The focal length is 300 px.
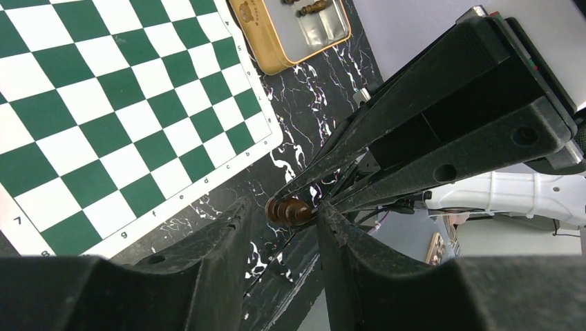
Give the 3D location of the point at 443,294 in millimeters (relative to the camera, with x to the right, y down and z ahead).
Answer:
(19, 15, 35)

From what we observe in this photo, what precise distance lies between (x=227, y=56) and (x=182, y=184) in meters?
0.186

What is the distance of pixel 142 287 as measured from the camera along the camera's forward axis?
0.143 ft

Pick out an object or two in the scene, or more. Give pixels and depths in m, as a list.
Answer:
- gold tin [276, 34]: 0.397 m

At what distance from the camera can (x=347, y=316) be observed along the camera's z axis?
71 millimetres

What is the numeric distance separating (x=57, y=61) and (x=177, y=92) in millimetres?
117

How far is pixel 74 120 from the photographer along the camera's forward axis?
0.288 metres

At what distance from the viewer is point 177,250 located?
8.1 cm

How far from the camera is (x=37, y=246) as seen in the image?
0.869 feet

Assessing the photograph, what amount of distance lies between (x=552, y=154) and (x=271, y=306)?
1.329 ft

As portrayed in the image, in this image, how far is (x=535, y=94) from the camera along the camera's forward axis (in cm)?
11.8

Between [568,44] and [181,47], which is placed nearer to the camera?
[568,44]

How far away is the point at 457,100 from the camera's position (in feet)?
0.461

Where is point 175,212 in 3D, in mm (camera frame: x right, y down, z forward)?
(-132, 52, 351)

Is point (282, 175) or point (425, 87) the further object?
point (282, 175)

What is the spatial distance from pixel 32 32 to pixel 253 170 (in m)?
0.277

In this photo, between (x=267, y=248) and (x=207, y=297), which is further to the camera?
(x=267, y=248)

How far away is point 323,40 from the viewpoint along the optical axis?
0.547 m
